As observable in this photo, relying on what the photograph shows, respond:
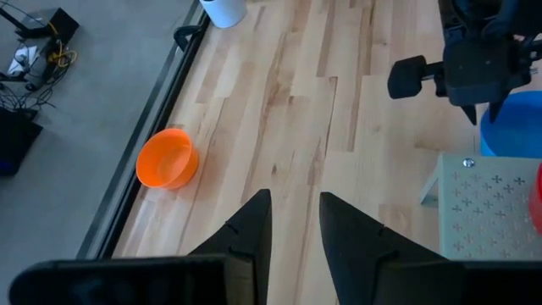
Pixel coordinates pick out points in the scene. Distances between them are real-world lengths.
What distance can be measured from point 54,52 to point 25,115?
2.530 feet

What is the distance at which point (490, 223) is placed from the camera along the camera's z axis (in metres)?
0.231

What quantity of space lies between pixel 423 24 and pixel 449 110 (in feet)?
0.629

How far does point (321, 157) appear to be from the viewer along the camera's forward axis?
0.457m

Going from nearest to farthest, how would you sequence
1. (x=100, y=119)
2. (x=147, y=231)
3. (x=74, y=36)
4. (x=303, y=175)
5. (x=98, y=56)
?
1. (x=303, y=175)
2. (x=147, y=231)
3. (x=100, y=119)
4. (x=98, y=56)
5. (x=74, y=36)

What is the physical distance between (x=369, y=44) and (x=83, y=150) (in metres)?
2.233

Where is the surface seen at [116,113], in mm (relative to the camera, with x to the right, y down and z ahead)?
(-1226, -329, 2132)

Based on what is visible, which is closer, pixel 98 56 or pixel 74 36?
pixel 98 56

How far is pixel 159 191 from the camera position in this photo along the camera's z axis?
0.531 metres

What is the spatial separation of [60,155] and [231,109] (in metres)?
2.209

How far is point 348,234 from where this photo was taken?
0.075 m

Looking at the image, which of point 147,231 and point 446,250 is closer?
point 446,250

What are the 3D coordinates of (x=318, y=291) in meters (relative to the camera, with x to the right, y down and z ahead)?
(0.062, 0.186, 0.372)

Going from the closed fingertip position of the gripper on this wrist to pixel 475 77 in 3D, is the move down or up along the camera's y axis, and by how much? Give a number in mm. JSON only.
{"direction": "up", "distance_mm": 91}

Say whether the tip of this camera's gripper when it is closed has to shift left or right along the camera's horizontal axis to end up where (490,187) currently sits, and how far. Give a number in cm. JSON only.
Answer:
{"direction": "right", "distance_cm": 18.4}

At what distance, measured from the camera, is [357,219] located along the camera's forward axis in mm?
80

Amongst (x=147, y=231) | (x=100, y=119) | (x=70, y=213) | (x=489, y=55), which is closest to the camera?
(x=489, y=55)

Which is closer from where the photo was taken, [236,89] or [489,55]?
[489,55]

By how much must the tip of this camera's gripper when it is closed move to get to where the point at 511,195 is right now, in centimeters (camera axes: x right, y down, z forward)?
(19.6, 1.6, 12.5)

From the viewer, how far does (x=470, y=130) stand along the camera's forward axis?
0.398 metres

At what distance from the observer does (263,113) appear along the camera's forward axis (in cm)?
53.3

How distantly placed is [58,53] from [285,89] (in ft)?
10.753

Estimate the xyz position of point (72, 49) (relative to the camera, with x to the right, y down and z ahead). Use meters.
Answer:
(-2.077, -1.092, 2.807)

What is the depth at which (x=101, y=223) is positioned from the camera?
1.689m

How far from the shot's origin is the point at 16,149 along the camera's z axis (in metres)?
2.190

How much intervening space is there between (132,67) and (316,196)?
243.1cm

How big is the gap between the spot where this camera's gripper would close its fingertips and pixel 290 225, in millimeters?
327
